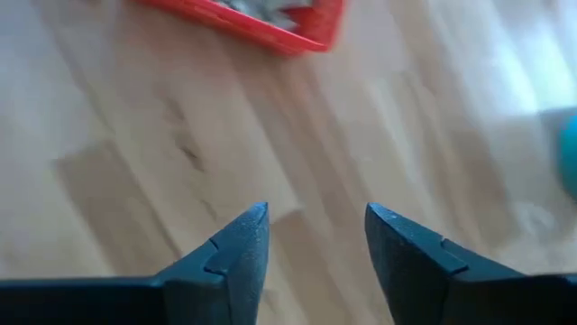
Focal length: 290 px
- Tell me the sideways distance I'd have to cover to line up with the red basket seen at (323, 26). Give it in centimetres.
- Probably 0.7 centimeters right.
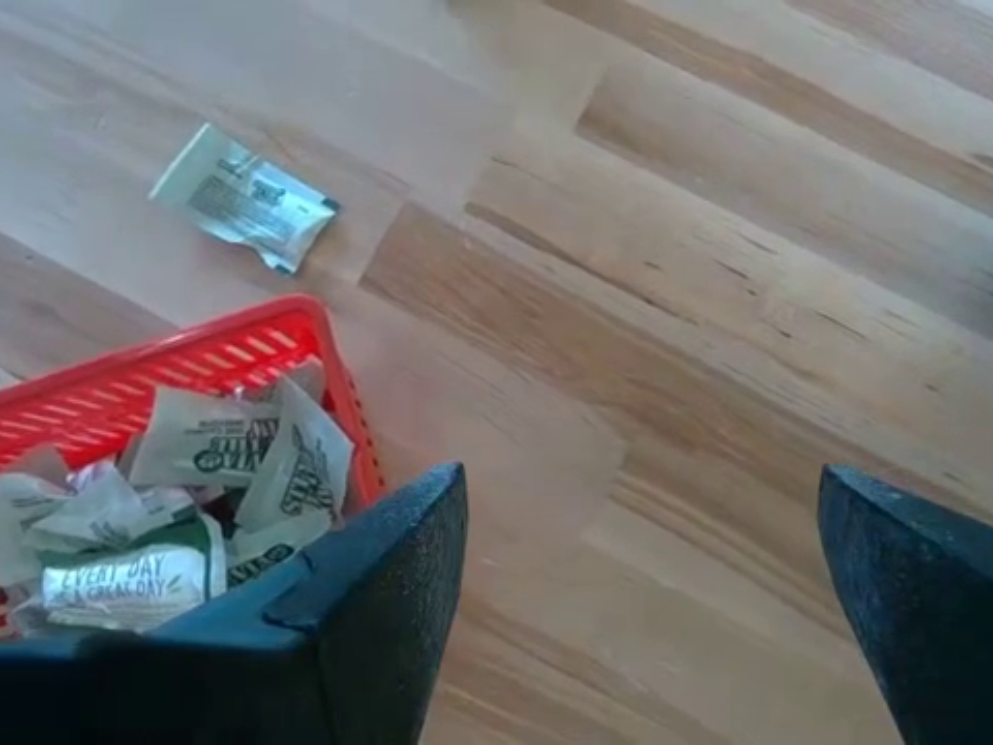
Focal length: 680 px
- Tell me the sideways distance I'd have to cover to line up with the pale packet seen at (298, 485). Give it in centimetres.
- Probably 10.3 centimeters left.
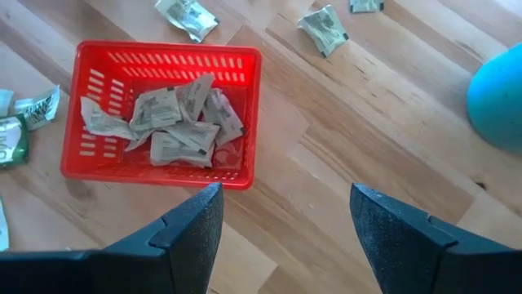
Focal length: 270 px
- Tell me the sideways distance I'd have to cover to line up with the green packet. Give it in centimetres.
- Probably 26.6 centimeters left.
